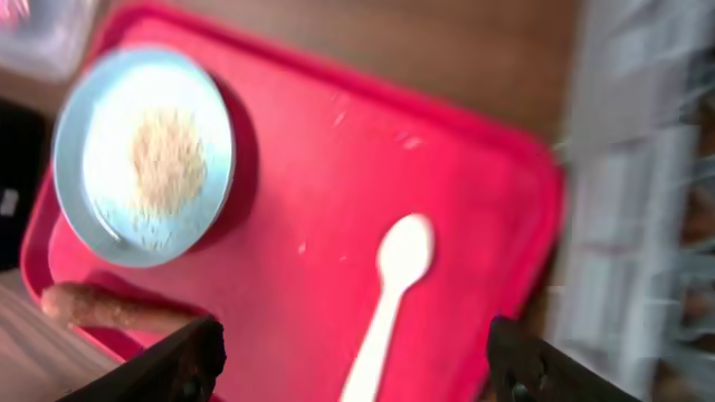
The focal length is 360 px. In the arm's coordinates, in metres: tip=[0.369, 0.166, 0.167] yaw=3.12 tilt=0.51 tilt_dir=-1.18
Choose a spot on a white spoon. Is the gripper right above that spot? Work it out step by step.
White spoon: at (406, 250)
Spot straight below the gripper: (406, 257)
Gap right in the image ≈ 0.000 m
Gap up in the image ≈ 0.005 m
Image right, in the arm's axes = (cos(yaw), sin(yaw)) = (cos(3.12), sin(3.12)) = (-1.000, 0.022)
Image up, in the arm's axes = (-sin(yaw), cos(yaw)) = (-0.022, -1.000)
Move = gap right × image right + gap up × image up = 0.000 × (-1.000, 0.022) + 0.005 × (-0.022, -1.000) = (0.000, -0.005) m
New position = tip + move = (0.369, 0.166) + (0.000, -0.005) = (0.369, 0.161) m
Length of the move = √(0.000² + (-0.005)²) = 0.005 m
Lined up (within 0.02 m)? 0.005 < 0.02, so yes
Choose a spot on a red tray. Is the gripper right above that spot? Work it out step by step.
Red tray: at (361, 154)
Spot straight below the gripper: (406, 257)
Gap right in the image ≈ -0.034 m
Gap up in the image ≈ 0.075 m
Image right, in the arm's axes = (cos(yaw), sin(yaw)) = (cos(3.12), sin(3.12)) = (-1.000, 0.022)
Image up, in the arm's axes = (-sin(yaw), cos(yaw)) = (-0.022, -1.000)
Move = gap right × image right + gap up × image up = -0.034 × (-1.000, 0.022) + 0.075 × (-0.022, -1.000) = (0.032, -0.076) m
New position = tip + move = (0.369, 0.166) + (0.032, -0.076) = (0.401, 0.090) m
Length of the move = √(0.032² + (-0.076)²) = 0.082 m
Lined up (within 0.02 m)? 0.082 ≥ 0.02, so no
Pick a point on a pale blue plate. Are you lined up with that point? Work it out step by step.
Pale blue plate: at (148, 77)
Spot straight below the gripper: (406, 257)
Gap right in the image ≈ -0.224 m
Gap up in the image ≈ 0.149 m
Image right, in the arm's axes = (cos(yaw), sin(yaw)) = (cos(3.12), sin(3.12)) = (-1.000, 0.022)
Image up, in the arm's axes = (-sin(yaw), cos(yaw)) = (-0.022, -1.000)
Move = gap right × image right + gap up × image up = -0.224 × (-1.000, 0.022) + 0.149 × (-0.022, -1.000) = (0.221, -0.154) m
New position = tip + move = (0.369, 0.166) + (0.221, -0.154) = (0.590, 0.012) m
Length of the move = √(0.221² + (-0.154)²) = 0.269 m
Lined up (within 0.02 m)? 0.269 ≥ 0.02, so no
